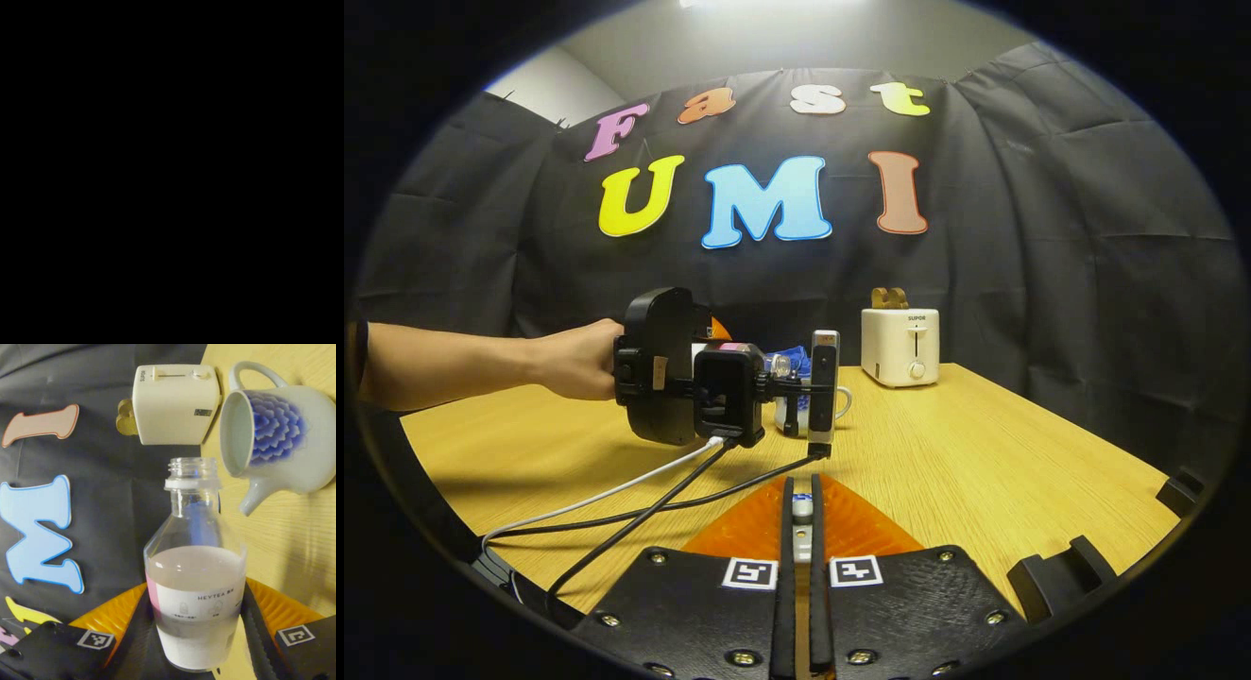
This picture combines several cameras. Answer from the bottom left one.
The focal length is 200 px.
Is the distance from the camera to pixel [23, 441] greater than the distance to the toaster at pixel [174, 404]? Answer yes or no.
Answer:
Yes.
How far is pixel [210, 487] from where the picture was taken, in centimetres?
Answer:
10.2 centimetres.
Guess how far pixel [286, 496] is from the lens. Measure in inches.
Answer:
7.4 inches.
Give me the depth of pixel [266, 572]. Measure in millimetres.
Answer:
240 millimetres.
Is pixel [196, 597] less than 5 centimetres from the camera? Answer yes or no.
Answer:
No.
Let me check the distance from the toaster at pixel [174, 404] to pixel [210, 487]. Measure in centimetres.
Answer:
27.5 centimetres.
